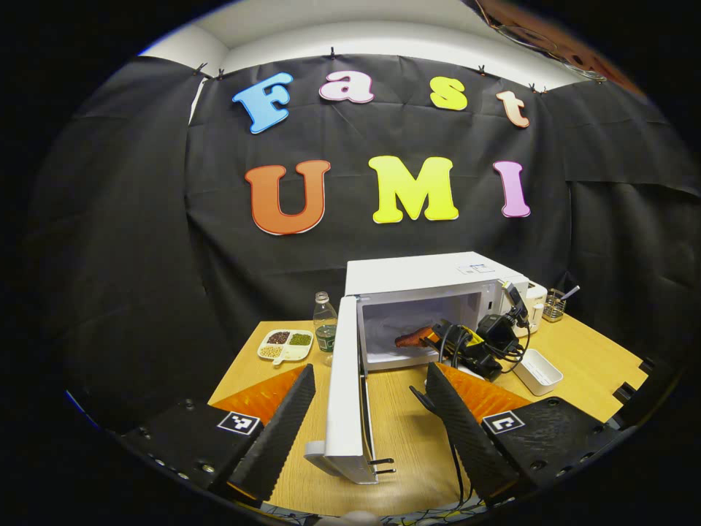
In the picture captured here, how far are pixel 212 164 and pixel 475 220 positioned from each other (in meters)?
1.055

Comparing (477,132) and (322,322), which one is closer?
(322,322)

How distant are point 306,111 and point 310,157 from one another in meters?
0.236

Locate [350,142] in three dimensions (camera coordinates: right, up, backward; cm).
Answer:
(-1.0, 50.8, -76.0)

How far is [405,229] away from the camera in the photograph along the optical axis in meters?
0.829

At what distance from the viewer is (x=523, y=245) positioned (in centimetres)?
83.5

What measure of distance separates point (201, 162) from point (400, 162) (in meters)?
0.773

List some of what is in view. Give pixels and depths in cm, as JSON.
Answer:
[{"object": "microwave oven", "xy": [434, 280], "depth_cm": 44.5}]

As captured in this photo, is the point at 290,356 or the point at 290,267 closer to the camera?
the point at 290,356

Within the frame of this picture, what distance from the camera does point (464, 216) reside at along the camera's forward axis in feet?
2.693

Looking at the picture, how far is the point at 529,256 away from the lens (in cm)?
84.0

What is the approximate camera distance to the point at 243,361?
1.777 feet

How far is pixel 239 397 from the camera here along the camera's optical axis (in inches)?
3.64

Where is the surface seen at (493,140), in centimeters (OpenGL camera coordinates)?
(61.0, 62.7, -75.4)

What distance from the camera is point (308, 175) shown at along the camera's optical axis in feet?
2.529

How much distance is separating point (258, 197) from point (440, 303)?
0.722m

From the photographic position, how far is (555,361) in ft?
1.220
